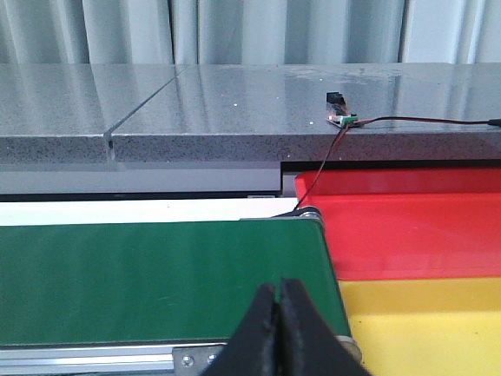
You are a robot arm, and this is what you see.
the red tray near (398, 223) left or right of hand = right
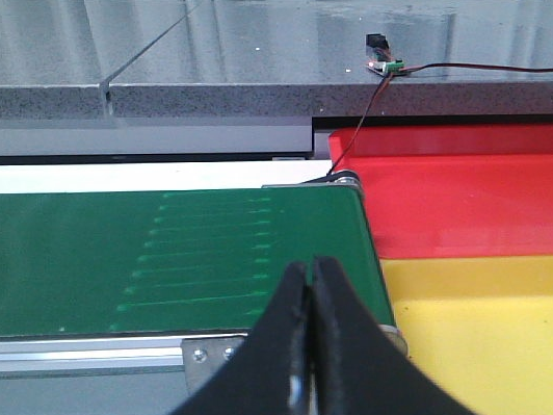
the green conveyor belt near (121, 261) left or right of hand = left
